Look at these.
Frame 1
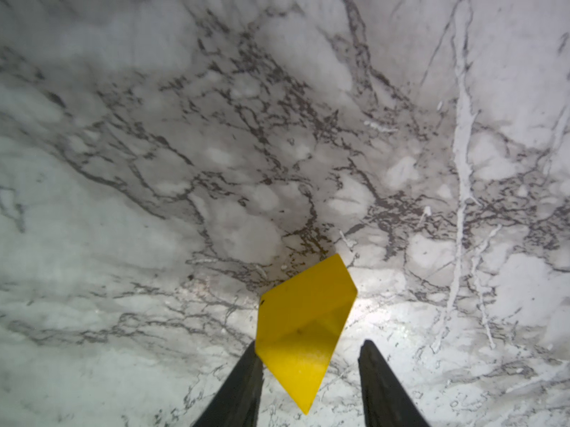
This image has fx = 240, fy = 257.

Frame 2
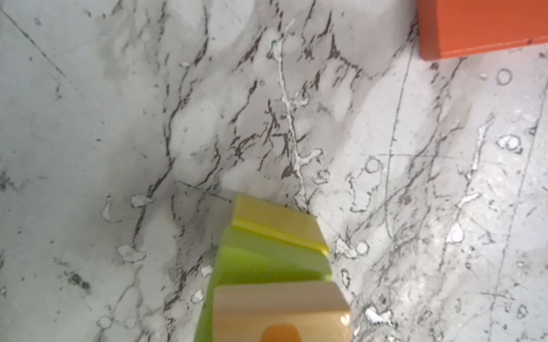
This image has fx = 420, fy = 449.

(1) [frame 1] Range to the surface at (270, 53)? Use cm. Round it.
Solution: ~8 cm
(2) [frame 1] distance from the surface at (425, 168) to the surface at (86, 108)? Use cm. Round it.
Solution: ~13 cm
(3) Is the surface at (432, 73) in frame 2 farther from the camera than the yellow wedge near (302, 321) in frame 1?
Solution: Yes
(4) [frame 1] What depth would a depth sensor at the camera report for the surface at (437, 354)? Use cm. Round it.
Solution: ~13 cm
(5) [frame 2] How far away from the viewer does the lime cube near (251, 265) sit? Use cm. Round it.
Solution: ~11 cm
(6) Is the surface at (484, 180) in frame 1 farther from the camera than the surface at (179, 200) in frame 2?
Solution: No
